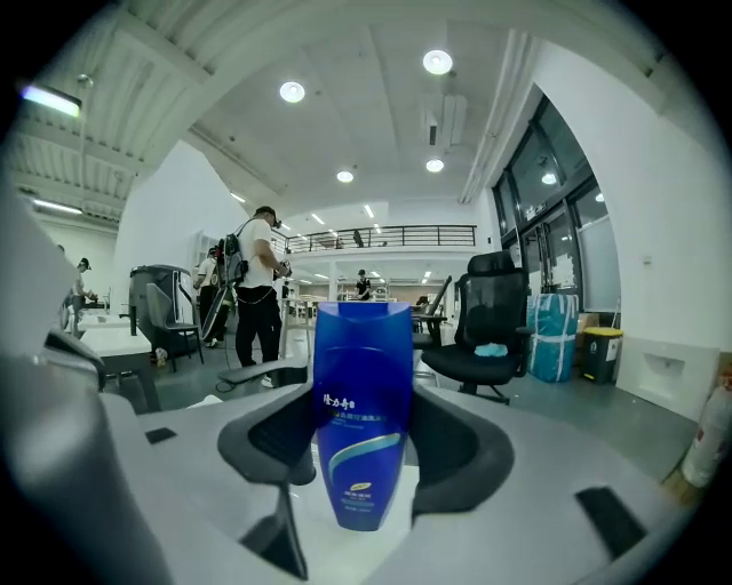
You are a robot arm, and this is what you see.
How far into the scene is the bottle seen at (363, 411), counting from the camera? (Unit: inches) around 3.1 in
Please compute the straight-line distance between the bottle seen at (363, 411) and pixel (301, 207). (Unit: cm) around 796.6 cm
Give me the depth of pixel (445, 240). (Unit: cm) around 526.6 cm
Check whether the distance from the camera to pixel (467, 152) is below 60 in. no
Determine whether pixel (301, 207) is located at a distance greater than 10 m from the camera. no
